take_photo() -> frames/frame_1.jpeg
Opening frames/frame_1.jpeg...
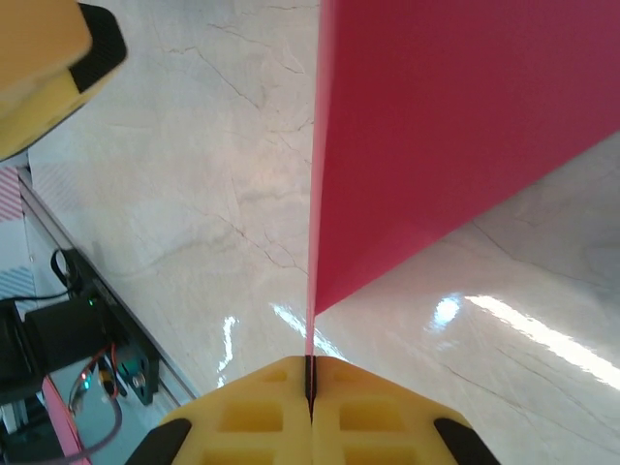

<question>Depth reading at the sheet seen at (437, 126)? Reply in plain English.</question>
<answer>The depth is 4.7in.</answer>
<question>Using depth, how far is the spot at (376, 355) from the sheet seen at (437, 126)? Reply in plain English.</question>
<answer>Just about 3.8in.</answer>
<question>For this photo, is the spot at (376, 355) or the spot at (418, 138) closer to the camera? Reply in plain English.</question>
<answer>Looks like the spot at (418, 138).</answer>
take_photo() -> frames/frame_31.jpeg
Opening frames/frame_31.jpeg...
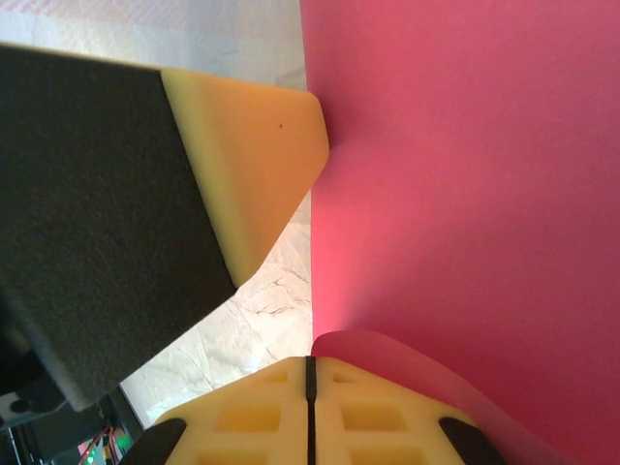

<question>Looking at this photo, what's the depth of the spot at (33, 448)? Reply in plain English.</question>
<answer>Estimated at 12.5in.</answer>
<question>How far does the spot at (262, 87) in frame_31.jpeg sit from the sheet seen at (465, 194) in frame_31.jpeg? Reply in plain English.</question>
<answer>Around 1.6in, point to point.</answer>
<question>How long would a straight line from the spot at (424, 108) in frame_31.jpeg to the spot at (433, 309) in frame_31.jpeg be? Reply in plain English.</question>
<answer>Looks like 1.6in.</answer>
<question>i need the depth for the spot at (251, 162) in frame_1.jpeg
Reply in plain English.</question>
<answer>It's roughly 7.5in from the lens.</answer>
